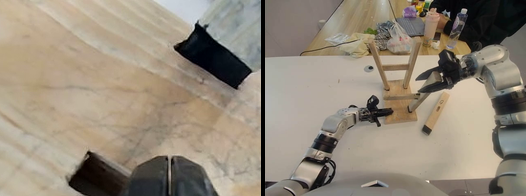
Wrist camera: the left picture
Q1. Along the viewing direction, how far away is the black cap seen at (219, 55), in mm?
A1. approx. 145 mm

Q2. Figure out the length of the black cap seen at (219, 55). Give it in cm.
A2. approx. 4 cm

